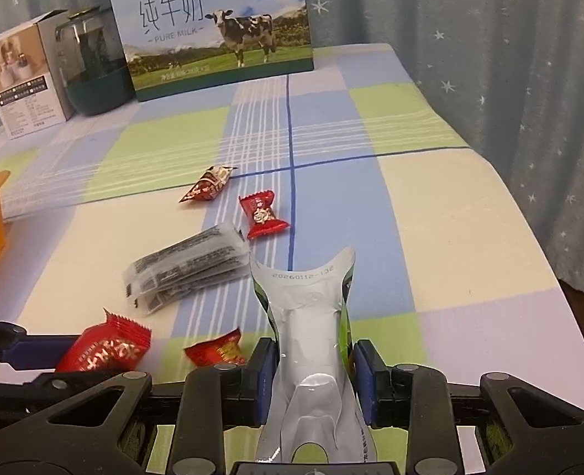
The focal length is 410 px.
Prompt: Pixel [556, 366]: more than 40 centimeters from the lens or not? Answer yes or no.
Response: no

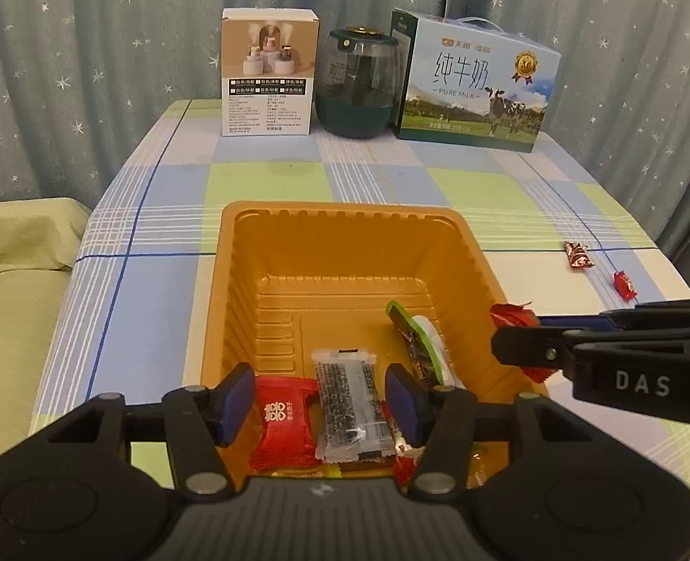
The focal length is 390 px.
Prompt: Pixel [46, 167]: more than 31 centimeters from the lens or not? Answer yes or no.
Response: yes

